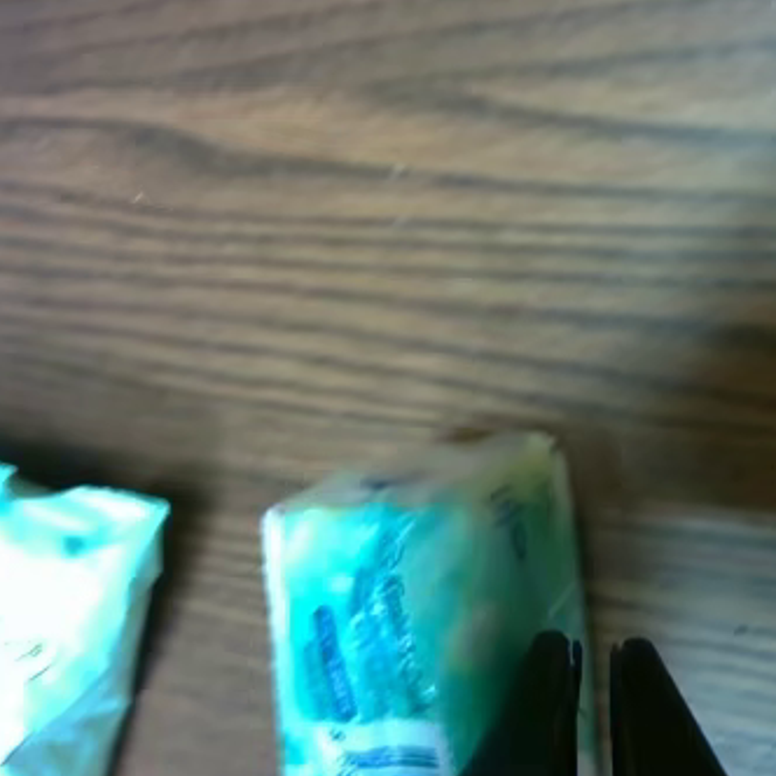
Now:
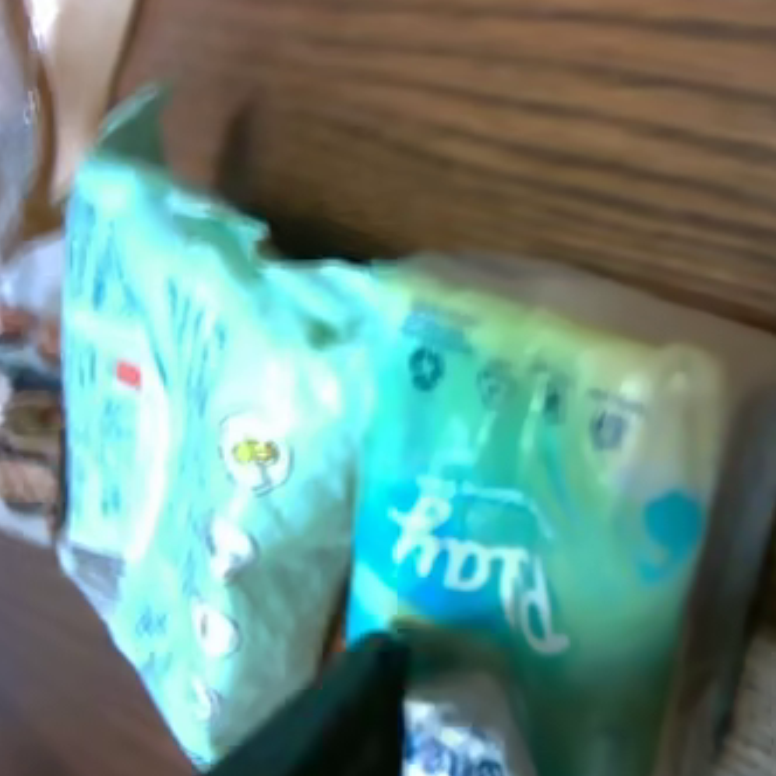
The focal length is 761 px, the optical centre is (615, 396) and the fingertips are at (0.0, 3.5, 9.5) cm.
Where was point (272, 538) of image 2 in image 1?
[42, 719]
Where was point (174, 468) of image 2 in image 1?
out of view
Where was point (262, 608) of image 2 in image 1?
out of view
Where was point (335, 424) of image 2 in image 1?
[93, 612]
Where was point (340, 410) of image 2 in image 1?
[97, 600]
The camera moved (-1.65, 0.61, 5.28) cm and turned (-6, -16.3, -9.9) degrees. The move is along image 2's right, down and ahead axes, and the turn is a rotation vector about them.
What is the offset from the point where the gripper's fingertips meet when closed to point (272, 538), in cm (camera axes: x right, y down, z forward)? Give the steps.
In image 1: (42, 719)
Lens distortion: small, but the shift is too small to rely on once the turn is undone
Depth by eye ~ 11.5 cm
Right of the camera = (x - centre x) * depth / focal length = (272 - 615) * 11.5 / 761 = -5.2 cm
Down from the camera = (y - centre y) * depth / focal length = (538 - 396) * 11.5 / 761 = 2.1 cm
From the fingertips = (right, down, depth) - fingertips = (-5.2, 2.1, 11.5) - (0.0, 3.5, 9.5) = (-5.2, -1.4, 2.0) cm
Between the fingers? no
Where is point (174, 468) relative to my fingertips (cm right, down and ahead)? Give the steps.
In image 1: out of view, so can't triangulate
Depth by eye ~ 13.8 cm
Right of the camera = (x - centre x) * depth / focal length = (174 - 615) * 13.8 / 761 = -8.0 cm
Down from the camera = (y - centre y) * depth / focal length = (468 - 396) * 13.8 / 761 = 1.3 cm
From the fingertips = (right, down, depth) - fingertips = (-8.0, 1.3, 13.8) - (0.0, 3.5, 9.5) = (-8.0, -2.2, 4.3) cm
Between the fingers? no
